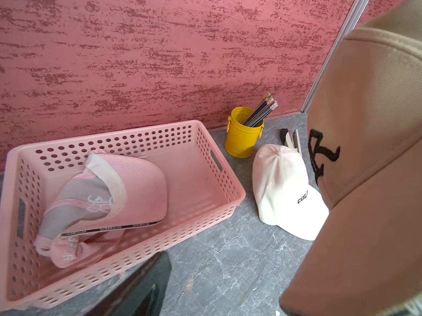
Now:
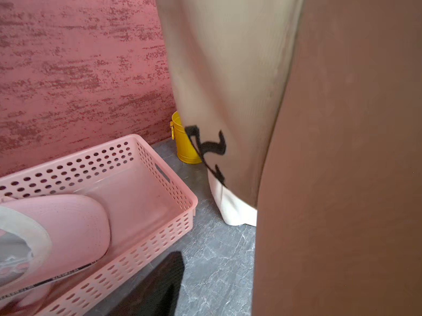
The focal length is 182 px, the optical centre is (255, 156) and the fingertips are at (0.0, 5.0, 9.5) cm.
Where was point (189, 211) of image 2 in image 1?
[238, 201]
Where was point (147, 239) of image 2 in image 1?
[203, 216]
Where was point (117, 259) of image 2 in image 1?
[179, 226]
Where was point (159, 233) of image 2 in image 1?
[212, 213]
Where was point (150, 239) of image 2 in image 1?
[205, 216]
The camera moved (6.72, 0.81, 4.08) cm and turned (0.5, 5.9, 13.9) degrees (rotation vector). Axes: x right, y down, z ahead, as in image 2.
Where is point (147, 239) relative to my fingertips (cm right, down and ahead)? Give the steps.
Match in image 1: (203, 216)
Lens distortion: small
Without the rotation = (203, 216) rotated by (-0.5, -5.9, -13.9) degrees = (199, 233)
Parallax in x = 199 − 147 = 52 px
Pixels from centre = 199 − 255 = -56 px
Depth = (focal length × move right − pixels from centre × move ahead) ÷ parallax = (182 × 6.72 − (-56) × 4.08) ÷ 52 = (1223.04 − (-228.48)) ÷ 52 = 1451.52 ÷ 52 = 27.9 cm
Right of the camera ≈ -16.5 cm
Down from the camera ≈ 12.0 cm
From the fingertips = (right, down, depth) − fingertips = (-16.5, 12.0, 27.9) − (0.0, 5.0, 9.5) = (-16.5, 7.0, 18.4) cm
Would closing now pinch that exact spot? no
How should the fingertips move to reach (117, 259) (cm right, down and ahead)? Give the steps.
Match in image 1: (179, 226)
Lens distortion: small
Without the rotation = (179, 226) rotated by (-0.5, -5.9, -13.9) degrees = (176, 250)
Parallax in x = 176 − 117 = 59 px
Pixels from centre = 176 − 255 = -79 px
Depth = (focal length × move right − pixels from centre × move ahead) ÷ parallax = (182 × 6.72 − (-79) × 4.08) ÷ 59 = (1223.04 − (-322.32)) ÷ 59 = 1545.36 ÷ 59 = 26.2 cm
Right of the camera ≈ -19.9 cm
Down from the camera ≈ 14.0 cm
From the fingertips = (right, down, depth) − fingertips = (-19.9, 14.0, 26.2) − (0.0, 5.0, 9.5) = (-19.9, 9.0, 16.7) cm
Would closing now pinch that exact spot? no
